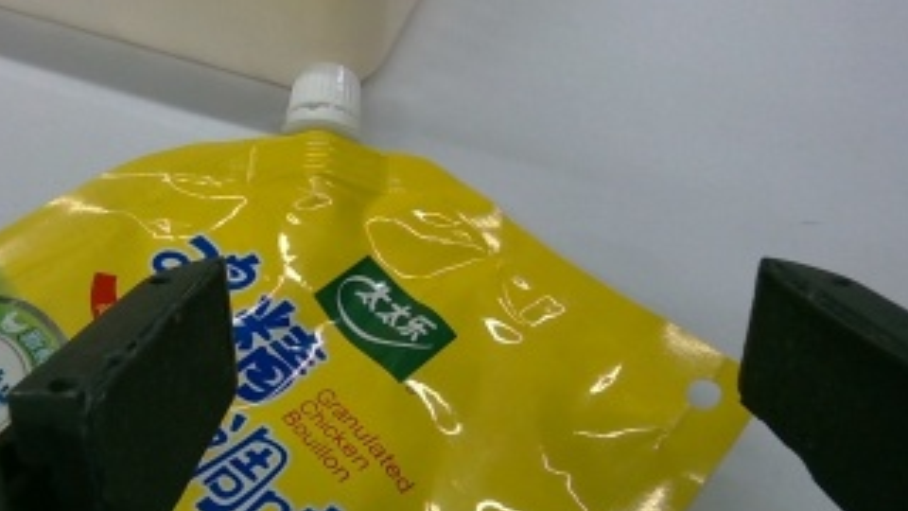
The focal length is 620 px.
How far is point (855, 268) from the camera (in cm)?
17.5
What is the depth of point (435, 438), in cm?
13.2
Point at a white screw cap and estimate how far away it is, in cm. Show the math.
Pixel: (324, 92)
Opposite edges: (290, 96), (358, 102)
Apparent span = √((358 - 290)² + (102 - 96)²) = 68 px
Real span ≈ 1.8 cm
Depth = focal length · real span / apparent span = 620 · 1.8 / 68 = 16.4 cm
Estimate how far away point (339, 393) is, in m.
0.135
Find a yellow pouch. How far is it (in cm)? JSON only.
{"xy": [463, 441], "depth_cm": 13.2}
